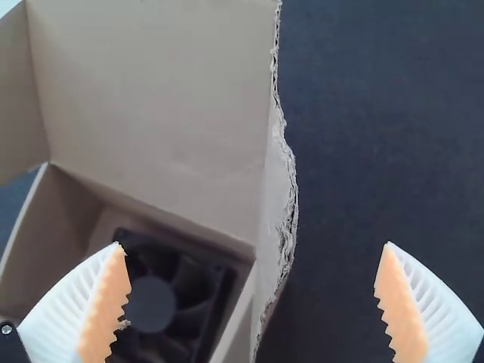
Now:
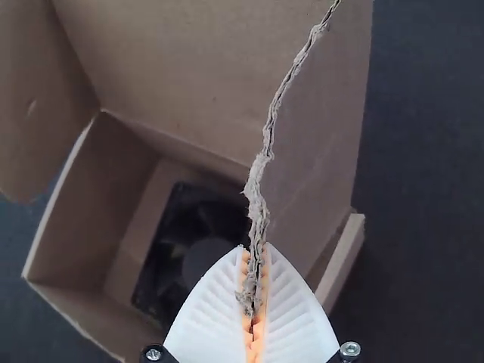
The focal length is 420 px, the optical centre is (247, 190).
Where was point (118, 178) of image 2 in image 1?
[68, 223]
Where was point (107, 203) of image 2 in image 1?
[58, 245]
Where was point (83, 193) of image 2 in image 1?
[38, 236]
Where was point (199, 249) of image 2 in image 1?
[138, 286]
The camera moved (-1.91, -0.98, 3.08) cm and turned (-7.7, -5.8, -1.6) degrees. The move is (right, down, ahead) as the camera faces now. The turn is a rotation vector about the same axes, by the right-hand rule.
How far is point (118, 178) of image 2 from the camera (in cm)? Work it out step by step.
Match in image 1: (68, 223)
Lens distortion: too large to triangulate
Depth ≈ 28.6 cm
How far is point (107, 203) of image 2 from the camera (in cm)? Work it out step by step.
Match in image 1: (58, 245)
Lens distortion: too large to triangulate
Depth ≈ 28.4 cm
